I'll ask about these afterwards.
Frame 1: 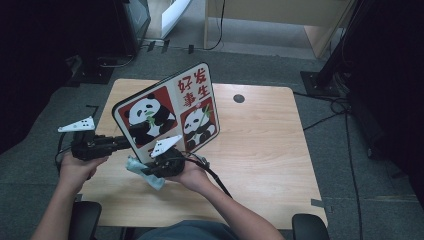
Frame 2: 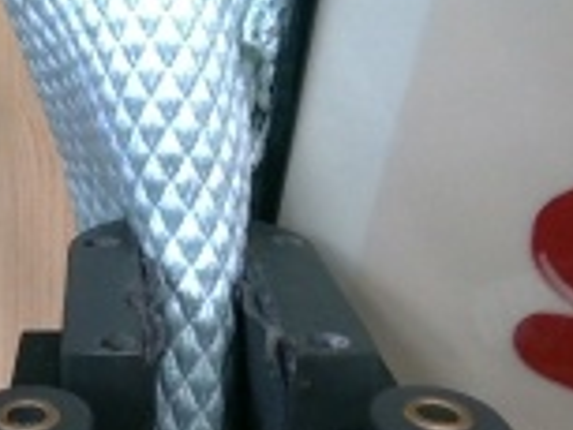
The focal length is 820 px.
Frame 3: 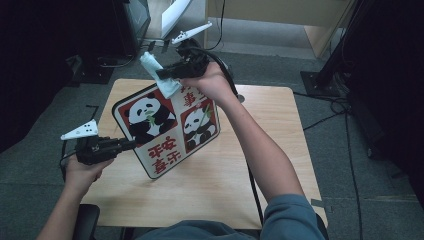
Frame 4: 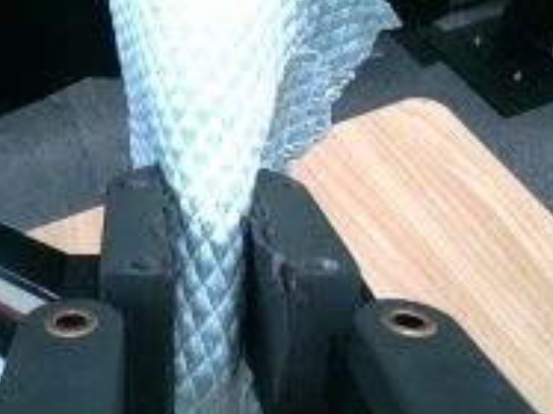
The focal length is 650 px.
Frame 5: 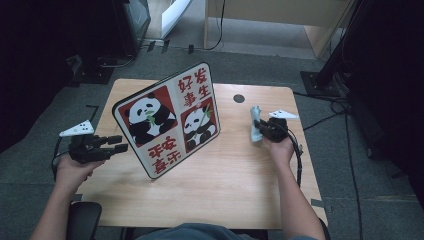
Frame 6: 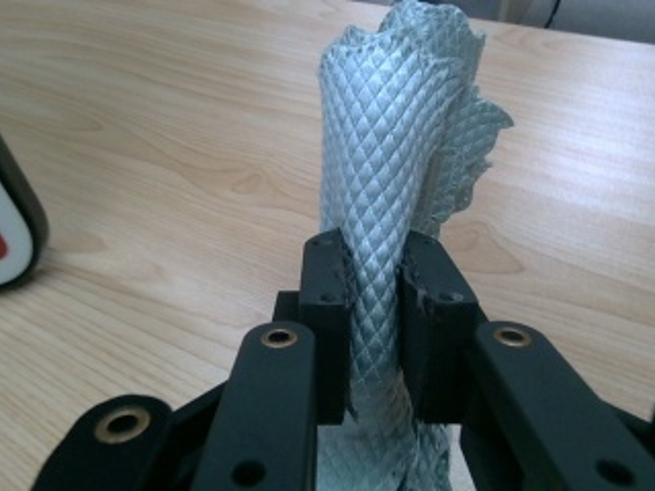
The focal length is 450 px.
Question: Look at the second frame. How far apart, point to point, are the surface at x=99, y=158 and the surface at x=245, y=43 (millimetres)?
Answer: 21 mm

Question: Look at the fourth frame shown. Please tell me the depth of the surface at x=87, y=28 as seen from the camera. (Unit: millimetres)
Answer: 1175 mm

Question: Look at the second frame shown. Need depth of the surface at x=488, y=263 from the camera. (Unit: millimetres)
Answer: 91 mm

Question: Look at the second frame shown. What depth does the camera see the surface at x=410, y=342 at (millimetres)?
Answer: 85 mm

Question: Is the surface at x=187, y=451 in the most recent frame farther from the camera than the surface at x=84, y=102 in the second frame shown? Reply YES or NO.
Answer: NO

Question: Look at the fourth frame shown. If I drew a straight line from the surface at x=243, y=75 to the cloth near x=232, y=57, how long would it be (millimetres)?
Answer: 3 mm

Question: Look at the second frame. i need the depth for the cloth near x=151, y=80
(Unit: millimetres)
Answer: 87 mm

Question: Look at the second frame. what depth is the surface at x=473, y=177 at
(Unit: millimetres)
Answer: 88 mm

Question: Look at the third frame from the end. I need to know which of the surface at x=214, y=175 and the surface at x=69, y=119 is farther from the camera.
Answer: the surface at x=69, y=119

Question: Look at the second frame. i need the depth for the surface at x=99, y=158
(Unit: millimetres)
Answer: 94 mm

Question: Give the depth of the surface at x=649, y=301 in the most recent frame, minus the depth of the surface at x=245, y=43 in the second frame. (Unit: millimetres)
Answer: 61 mm

